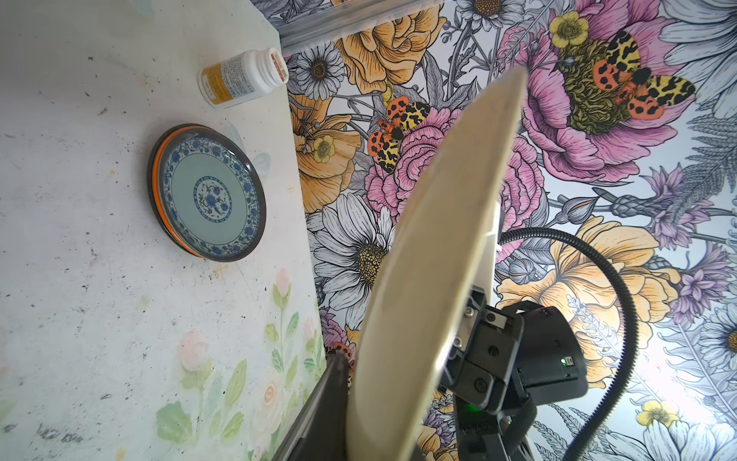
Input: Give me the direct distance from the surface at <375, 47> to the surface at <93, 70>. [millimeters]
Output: 490
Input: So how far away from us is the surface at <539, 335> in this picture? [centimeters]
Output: 22.3
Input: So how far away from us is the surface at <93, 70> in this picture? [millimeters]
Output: 227
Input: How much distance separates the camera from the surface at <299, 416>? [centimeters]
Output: 47.2
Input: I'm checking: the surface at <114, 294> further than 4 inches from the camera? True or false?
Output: true
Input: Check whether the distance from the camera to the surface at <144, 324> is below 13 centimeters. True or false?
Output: false
